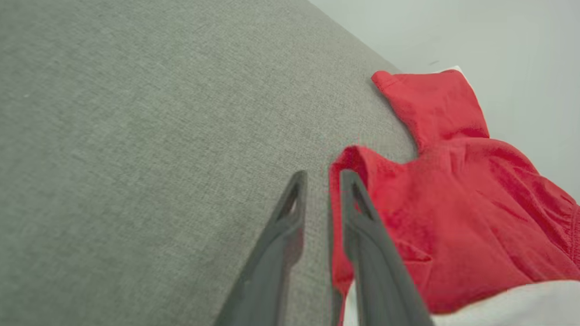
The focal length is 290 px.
1. Depth of point (183, 196) from the viewer?
12.9 cm
2. Quick one: depth of point (24, 48)?
13.1 cm
3. Tell which is farther away: point (189, 121) or point (25, 298).
point (189, 121)
4. Could you figure out which of point (309, 301) and point (463, 127) is farther away?
point (463, 127)
